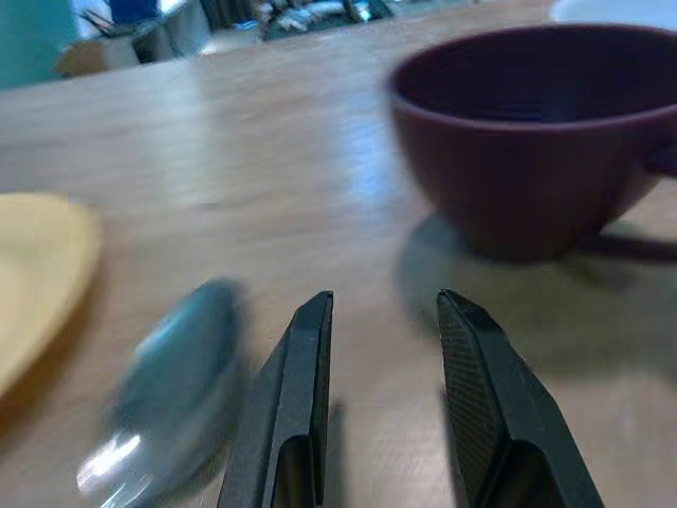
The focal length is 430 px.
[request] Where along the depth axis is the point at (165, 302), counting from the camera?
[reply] Around 15.3 centimetres
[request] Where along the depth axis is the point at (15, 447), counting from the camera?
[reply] Around 11.6 centimetres
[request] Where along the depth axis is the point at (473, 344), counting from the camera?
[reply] Around 8.0 centimetres
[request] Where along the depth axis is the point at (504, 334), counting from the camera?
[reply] Around 8.2 centimetres
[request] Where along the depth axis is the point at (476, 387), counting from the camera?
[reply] Around 7.6 centimetres
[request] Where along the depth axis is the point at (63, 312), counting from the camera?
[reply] Around 13.8 centimetres
